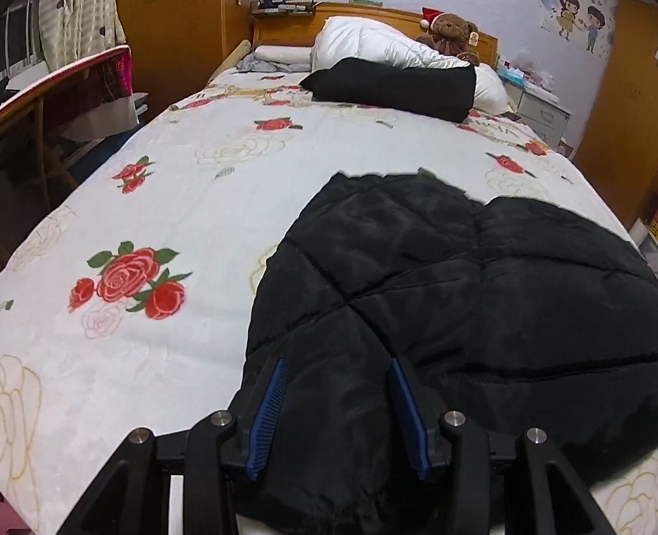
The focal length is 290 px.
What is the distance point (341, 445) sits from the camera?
0.085 m

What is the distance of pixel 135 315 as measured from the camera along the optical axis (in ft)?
0.763

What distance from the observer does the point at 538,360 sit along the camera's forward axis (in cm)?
9.3

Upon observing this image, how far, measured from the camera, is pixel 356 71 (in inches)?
30.34

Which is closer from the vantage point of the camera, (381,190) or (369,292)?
(369,292)

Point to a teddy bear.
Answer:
(451, 29)

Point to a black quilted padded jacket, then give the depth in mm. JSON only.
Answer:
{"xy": [479, 295], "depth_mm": 123}

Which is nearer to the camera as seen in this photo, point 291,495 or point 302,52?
point 291,495

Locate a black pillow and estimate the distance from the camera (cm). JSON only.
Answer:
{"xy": [395, 87], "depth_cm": 74.2}

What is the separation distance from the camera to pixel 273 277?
153 millimetres

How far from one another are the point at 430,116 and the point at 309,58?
757 mm

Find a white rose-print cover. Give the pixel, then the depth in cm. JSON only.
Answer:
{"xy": [153, 192], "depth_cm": 40.2}

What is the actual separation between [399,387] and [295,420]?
40mm

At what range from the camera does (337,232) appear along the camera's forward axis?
0.164 metres

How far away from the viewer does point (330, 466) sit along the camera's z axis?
0.080 meters

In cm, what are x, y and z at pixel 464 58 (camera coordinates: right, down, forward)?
(65.5, -105.2, 101.6)

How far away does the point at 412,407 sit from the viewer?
0.076 meters

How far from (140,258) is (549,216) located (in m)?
0.423

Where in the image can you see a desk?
(17, 108)

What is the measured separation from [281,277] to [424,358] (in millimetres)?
83

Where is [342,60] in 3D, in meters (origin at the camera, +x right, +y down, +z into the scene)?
(0.042, -0.753, 0.838)

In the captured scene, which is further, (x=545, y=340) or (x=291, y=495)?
(x=545, y=340)

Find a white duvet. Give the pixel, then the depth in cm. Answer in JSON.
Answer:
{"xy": [376, 45], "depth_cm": 88.3}
